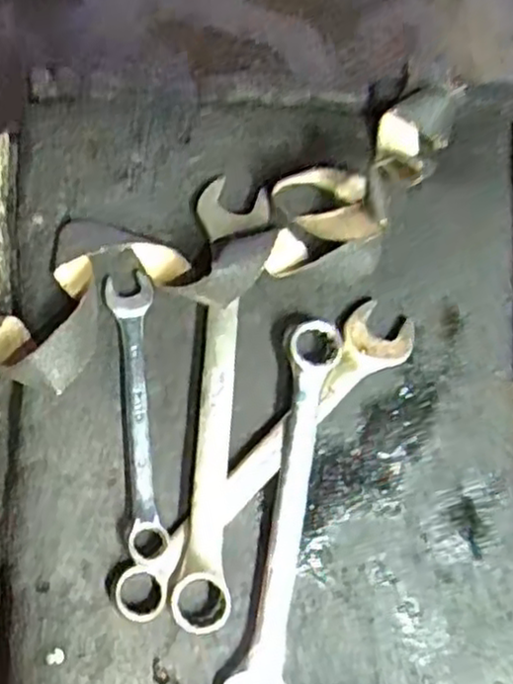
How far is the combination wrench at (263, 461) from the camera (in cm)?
36.3
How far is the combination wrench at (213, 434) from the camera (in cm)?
36.6
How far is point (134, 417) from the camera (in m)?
0.360
